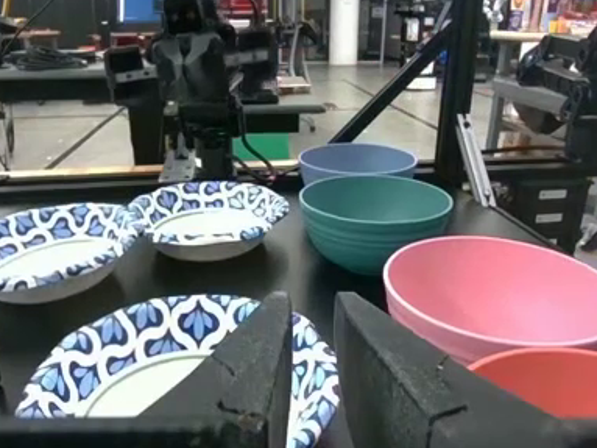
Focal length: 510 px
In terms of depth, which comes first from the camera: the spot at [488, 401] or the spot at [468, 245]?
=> the spot at [488, 401]
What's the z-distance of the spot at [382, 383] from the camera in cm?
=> about 7.5cm
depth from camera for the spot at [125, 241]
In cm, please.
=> about 46.6cm
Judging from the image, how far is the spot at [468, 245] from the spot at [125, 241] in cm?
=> about 30.3cm
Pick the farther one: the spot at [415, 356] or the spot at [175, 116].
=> the spot at [175, 116]
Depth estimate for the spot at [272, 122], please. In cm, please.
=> about 112.6cm
